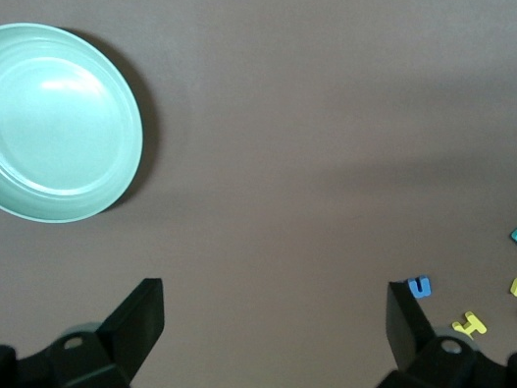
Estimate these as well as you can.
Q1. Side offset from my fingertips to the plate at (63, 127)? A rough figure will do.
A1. Left 0.24 m

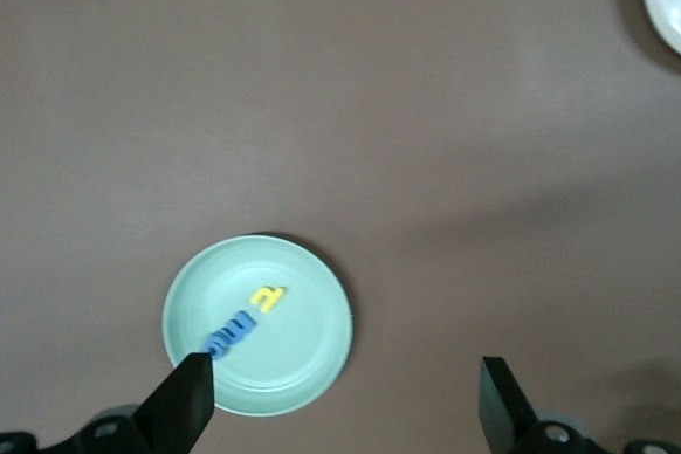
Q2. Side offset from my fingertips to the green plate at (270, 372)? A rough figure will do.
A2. Left 0.11 m

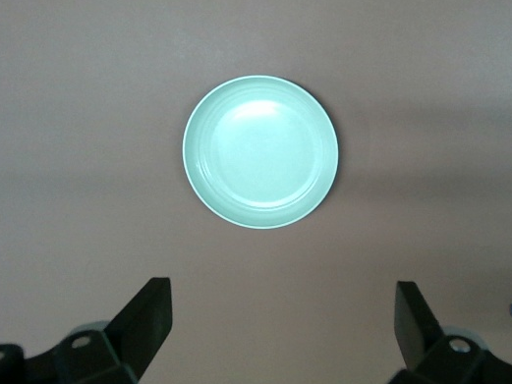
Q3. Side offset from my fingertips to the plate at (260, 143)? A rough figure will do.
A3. Left 0.05 m

